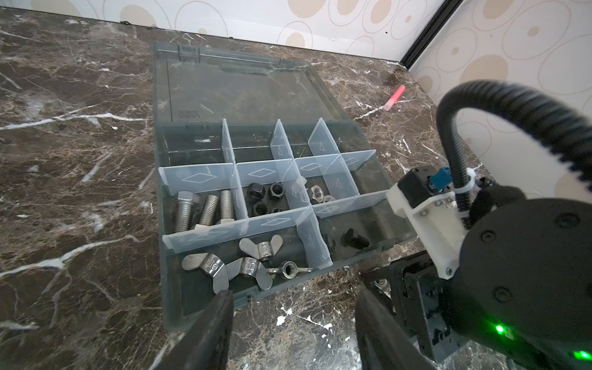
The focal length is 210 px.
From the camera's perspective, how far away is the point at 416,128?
1.660 feet

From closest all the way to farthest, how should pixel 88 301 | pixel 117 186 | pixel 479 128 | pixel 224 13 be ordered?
pixel 88 301
pixel 117 186
pixel 224 13
pixel 479 128

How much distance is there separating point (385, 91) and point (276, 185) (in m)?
0.438

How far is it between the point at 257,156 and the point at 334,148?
0.114m

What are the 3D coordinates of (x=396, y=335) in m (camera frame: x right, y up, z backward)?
(0.034, -0.046, -0.068)

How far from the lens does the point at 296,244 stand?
0.265 metres

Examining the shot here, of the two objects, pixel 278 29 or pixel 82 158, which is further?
pixel 278 29

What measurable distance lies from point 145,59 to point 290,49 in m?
0.307

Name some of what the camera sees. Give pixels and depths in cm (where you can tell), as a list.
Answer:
- grey organizer box [189,301]: 20.3 cm
- clear lid [244,86]

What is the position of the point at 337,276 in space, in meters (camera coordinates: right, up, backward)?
(0.056, -0.110, -0.267)

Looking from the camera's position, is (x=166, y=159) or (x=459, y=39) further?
(x=459, y=39)

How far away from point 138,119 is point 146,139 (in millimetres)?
35

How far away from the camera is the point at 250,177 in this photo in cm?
26.4

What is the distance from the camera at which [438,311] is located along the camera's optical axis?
0.567ft

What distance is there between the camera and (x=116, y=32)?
0.343 meters

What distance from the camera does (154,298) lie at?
0.654 feet

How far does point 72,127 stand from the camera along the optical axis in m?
0.249

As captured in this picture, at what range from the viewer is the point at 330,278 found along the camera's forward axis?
0.263 m
